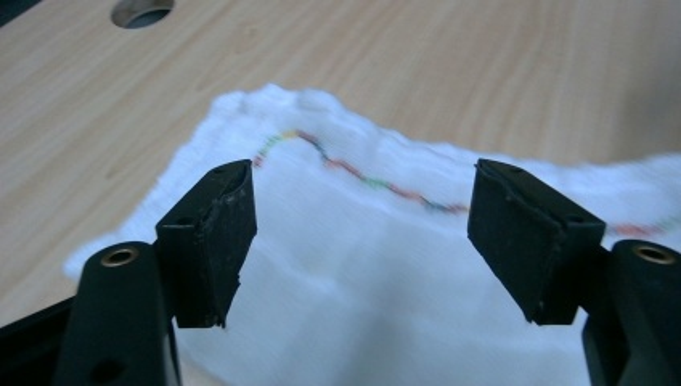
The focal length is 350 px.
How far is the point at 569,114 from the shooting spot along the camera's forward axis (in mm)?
201

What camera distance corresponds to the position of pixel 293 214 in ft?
0.585

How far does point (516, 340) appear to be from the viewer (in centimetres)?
13.9

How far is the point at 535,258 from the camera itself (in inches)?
3.14

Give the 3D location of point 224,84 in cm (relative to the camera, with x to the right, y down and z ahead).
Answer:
(-7.6, -7.1, 22.6)

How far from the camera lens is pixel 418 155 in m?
0.191

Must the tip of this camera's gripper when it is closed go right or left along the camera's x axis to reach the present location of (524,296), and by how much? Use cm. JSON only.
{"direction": "right", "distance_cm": 3.5}

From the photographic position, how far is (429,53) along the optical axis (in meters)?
0.231

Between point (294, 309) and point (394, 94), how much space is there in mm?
139

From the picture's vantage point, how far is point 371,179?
0.186 meters

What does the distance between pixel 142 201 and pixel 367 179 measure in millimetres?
121

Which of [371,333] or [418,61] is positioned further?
[418,61]

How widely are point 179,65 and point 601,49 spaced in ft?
0.924

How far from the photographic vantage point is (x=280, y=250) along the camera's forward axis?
169 millimetres

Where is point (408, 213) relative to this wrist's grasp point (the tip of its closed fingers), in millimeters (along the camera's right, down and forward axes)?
(24, 8, 64)

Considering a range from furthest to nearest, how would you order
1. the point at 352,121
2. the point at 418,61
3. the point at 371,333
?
the point at 418,61 → the point at 352,121 → the point at 371,333

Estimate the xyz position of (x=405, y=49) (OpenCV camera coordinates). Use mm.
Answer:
(44, -97, 234)

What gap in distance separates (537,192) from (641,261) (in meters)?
0.025

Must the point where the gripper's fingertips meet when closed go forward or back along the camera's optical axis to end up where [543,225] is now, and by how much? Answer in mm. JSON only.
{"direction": "back", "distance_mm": 35}

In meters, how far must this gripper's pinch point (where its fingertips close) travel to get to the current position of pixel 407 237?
0.065

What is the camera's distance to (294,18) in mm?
255

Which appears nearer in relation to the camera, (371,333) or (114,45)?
(371,333)

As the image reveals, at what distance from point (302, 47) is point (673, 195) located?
0.746 feet

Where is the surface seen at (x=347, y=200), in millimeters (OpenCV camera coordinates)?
(4, 4, 181)

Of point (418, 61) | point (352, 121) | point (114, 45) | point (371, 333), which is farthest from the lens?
point (114, 45)

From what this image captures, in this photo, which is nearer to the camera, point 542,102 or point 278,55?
point 542,102
